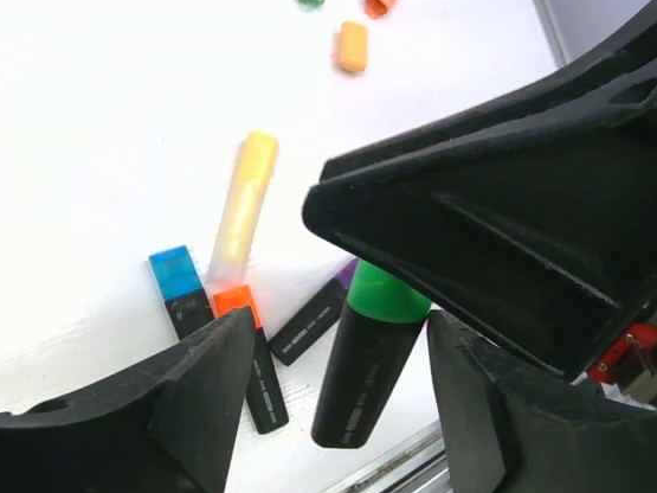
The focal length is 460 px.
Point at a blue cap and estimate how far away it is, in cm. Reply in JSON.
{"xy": [172, 266], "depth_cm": 31.0}
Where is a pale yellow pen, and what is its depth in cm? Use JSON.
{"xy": [253, 171], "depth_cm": 34.0}
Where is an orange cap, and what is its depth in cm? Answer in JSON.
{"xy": [380, 0], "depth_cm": 41.5}
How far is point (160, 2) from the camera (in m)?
0.342
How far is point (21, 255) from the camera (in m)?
0.284
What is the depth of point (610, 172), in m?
0.100
